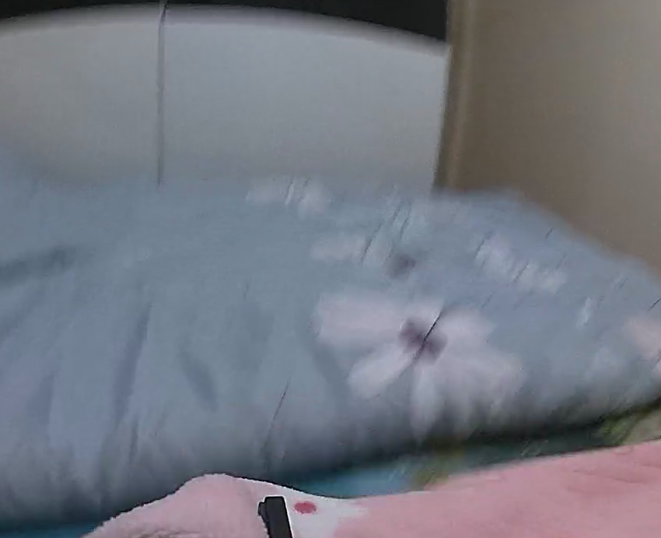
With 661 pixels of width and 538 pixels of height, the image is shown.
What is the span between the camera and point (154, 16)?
1257 mm

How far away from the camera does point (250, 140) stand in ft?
5.006

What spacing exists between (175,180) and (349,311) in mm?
1126

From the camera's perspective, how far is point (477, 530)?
0.174 metres

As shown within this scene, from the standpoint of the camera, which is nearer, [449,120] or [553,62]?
[553,62]

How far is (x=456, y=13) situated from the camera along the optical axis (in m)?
3.059

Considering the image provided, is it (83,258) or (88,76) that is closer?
(83,258)

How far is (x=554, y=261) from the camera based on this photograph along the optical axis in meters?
0.894

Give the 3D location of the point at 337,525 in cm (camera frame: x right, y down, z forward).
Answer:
(0.6, 9.4, 16.1)

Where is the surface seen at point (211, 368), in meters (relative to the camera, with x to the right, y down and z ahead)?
(-0.104, 0.087, 0.406)

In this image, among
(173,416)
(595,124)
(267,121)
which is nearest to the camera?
(173,416)

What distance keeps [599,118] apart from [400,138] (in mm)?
1336

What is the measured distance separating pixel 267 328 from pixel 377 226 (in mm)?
504

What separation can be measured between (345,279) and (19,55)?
1238mm

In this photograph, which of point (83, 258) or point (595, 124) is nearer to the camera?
point (83, 258)

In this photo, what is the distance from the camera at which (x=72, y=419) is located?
324 mm

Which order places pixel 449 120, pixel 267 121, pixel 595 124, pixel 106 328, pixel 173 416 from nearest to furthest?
pixel 173 416 → pixel 106 328 → pixel 267 121 → pixel 595 124 → pixel 449 120

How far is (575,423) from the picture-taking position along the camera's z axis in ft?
1.588

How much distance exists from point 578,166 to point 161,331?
259.0 centimetres

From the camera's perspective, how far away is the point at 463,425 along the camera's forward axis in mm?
421

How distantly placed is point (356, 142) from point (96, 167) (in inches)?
34.58

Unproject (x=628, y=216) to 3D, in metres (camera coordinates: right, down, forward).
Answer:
(1.525, -0.354, 2.096)

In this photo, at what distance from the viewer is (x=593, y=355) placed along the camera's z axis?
53.7 centimetres
